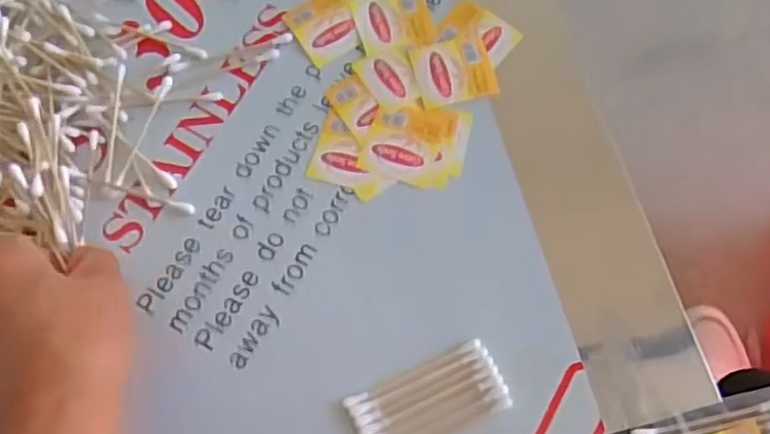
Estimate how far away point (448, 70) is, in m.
0.407
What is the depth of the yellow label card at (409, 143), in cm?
39.5
